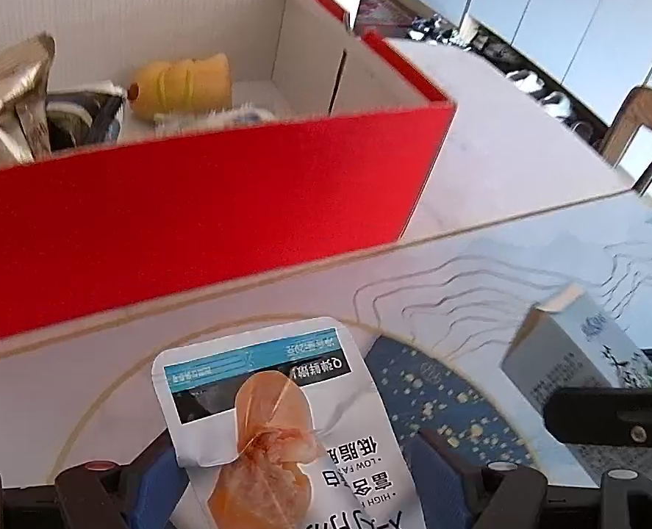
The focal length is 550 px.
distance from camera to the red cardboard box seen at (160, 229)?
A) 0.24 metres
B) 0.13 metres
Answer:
A)
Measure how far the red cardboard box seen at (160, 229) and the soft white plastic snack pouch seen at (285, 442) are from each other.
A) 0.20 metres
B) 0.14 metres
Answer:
B)
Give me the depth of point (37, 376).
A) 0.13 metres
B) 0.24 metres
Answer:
B)
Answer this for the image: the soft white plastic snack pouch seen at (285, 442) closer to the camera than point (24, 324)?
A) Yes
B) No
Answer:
A)
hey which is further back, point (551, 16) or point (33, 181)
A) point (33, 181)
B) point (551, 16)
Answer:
B)
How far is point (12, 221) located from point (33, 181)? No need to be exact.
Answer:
0.02 metres.
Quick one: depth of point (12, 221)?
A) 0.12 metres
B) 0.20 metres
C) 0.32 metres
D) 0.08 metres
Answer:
B)
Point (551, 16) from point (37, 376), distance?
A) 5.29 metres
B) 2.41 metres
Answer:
B)
